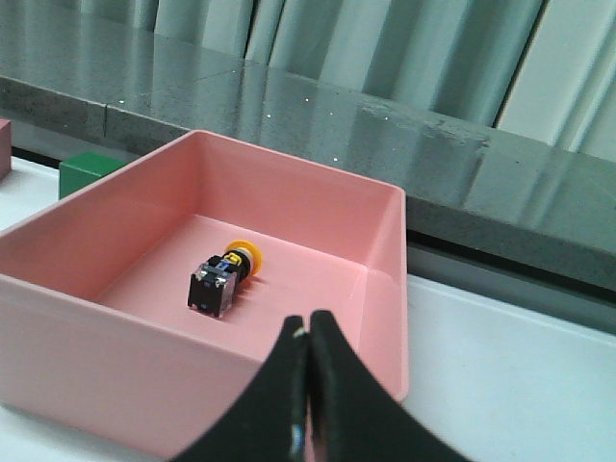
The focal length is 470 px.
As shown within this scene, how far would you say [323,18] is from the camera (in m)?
1.078

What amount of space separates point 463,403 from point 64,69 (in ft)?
1.998

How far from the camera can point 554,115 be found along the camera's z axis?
1.044m

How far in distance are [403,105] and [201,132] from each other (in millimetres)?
677

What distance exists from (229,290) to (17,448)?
0.580 feet

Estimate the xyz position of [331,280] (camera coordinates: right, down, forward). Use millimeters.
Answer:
(28, 63, 491)

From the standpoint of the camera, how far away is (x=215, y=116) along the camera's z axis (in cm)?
60.2

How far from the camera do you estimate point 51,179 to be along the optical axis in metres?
0.553

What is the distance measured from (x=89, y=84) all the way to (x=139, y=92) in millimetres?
57

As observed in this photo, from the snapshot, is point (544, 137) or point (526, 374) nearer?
point (526, 374)

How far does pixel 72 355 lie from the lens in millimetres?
243

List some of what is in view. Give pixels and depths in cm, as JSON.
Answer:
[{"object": "button", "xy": [224, 276], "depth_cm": 38.8}]

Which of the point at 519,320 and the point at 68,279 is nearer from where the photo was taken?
the point at 68,279

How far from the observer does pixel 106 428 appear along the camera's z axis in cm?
26.5

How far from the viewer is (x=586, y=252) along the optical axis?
1.656ft

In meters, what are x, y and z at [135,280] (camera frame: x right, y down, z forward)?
(-0.146, 0.052, 0.410)

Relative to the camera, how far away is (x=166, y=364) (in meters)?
0.231

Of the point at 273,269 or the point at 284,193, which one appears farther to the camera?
the point at 284,193
